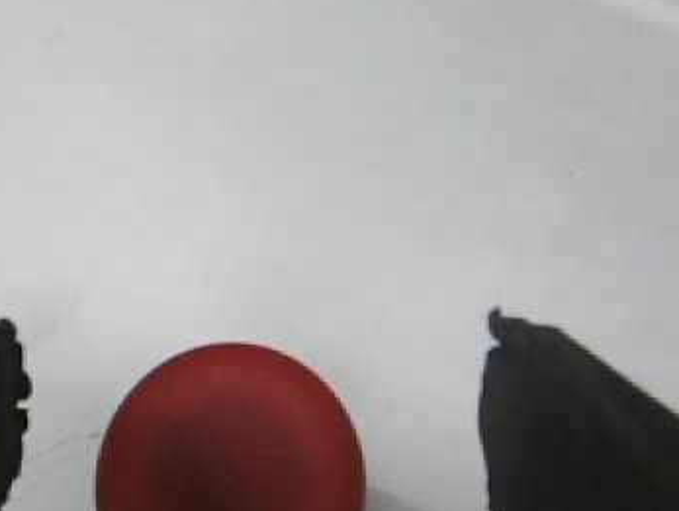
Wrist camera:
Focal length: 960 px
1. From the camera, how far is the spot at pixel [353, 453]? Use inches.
5.6 in
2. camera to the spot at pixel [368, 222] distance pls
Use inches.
9.1 in
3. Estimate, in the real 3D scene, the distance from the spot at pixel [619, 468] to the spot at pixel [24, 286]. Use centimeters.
16.0 cm
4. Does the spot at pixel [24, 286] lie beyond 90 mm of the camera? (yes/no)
Yes
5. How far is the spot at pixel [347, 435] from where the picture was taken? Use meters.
0.143 m
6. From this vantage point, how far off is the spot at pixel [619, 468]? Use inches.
3.5 in
